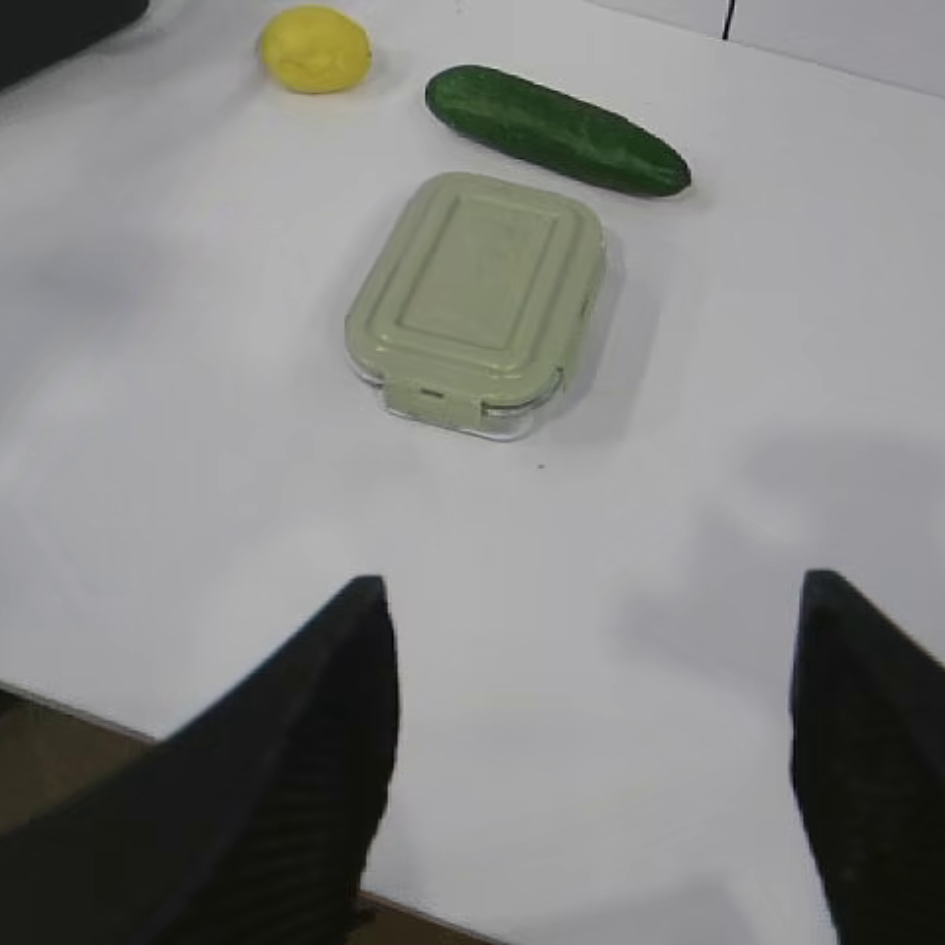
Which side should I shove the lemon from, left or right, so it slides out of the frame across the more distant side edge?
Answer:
Left.
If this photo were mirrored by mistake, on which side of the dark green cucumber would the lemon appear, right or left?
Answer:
Right.
